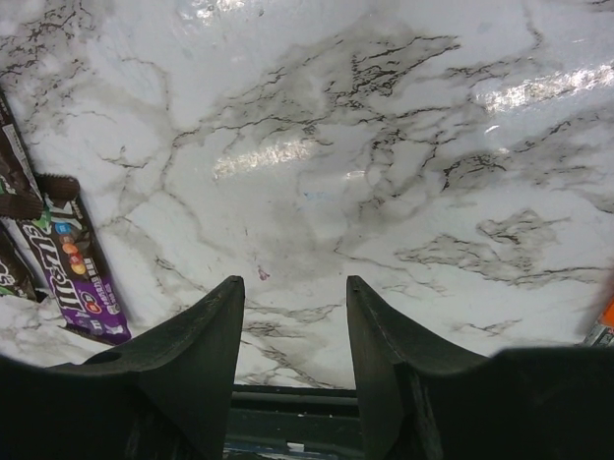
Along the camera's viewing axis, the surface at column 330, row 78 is 16 cm out.
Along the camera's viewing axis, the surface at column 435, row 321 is 21 cm out.
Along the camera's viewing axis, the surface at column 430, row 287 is 20 cm out.
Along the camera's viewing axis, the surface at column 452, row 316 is 21 cm out.
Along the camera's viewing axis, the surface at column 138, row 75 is 18 cm out.
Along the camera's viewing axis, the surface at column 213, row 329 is 10 cm out.
